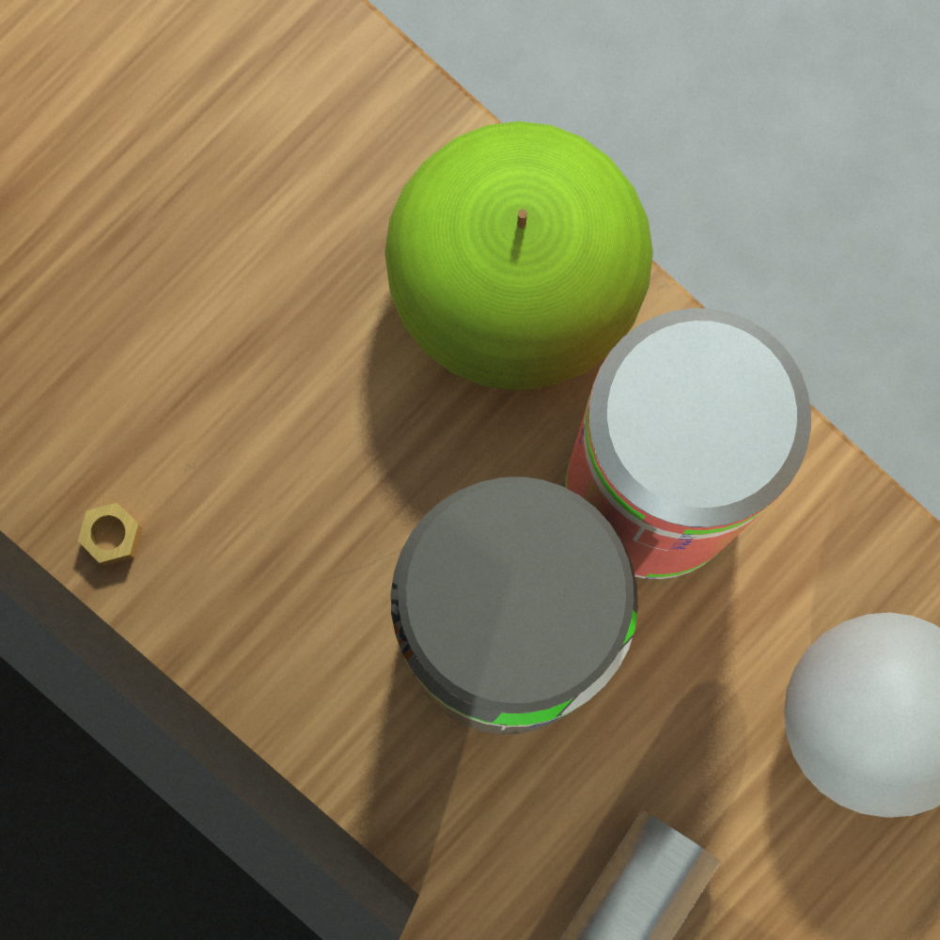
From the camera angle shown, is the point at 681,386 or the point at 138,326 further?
the point at 138,326

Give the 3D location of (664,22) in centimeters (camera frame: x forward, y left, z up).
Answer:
(143.8, -13.5, 31.1)

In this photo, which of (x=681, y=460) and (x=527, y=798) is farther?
(x=527, y=798)

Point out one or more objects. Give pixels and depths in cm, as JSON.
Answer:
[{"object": "jar", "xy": [513, 603], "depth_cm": 49.0}, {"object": "can", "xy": [690, 436], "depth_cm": 48.8}]

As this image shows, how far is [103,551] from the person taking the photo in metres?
0.61

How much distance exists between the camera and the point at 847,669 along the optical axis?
22.19 inches

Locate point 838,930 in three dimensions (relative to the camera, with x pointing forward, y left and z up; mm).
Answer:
(602, -107, -134)

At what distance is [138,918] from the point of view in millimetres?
600

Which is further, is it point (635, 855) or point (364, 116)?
point (364, 116)

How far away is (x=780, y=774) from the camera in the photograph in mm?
609

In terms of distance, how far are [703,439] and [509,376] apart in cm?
10.5

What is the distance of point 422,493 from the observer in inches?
24.48

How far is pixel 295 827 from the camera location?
48.2 cm

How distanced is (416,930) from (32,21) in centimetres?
30.2

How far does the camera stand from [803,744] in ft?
1.88

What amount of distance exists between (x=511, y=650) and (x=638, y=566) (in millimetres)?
106

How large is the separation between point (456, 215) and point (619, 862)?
0.19 m

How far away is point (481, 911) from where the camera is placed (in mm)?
603
